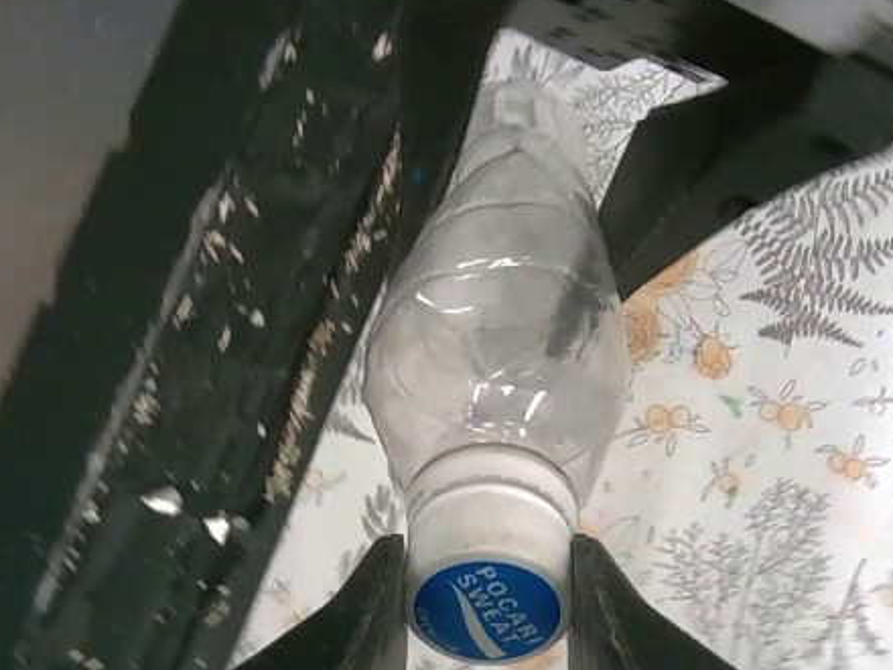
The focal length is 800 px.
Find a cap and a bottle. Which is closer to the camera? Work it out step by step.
Cap: at (490, 506), depth ≈ 13.4 cm
Bottle: at (494, 388), depth ≈ 15.5 cm
Comparison: 13.4 < 15.5
Closer to the camera: cap
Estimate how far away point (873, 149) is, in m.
0.151
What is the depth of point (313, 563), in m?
0.346
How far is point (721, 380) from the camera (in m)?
0.365
